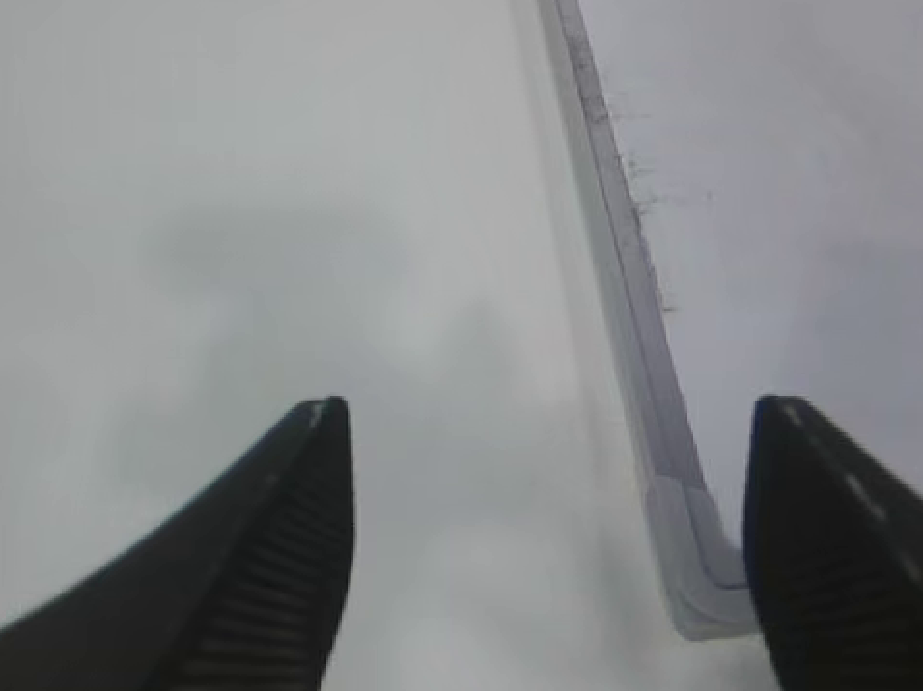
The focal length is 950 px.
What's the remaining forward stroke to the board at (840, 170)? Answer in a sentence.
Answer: Projected onto the approach axis, the distance from the fingertips to the board at (840, 170) comes to 28.2 centimetres.
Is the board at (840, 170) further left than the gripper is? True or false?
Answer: false
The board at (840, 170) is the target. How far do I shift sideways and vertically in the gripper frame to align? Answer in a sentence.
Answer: Aligning the claw with the board at (840, 170) in the gripper frame takes 12.6 centimetres to the right and 5.3 centimetres down.
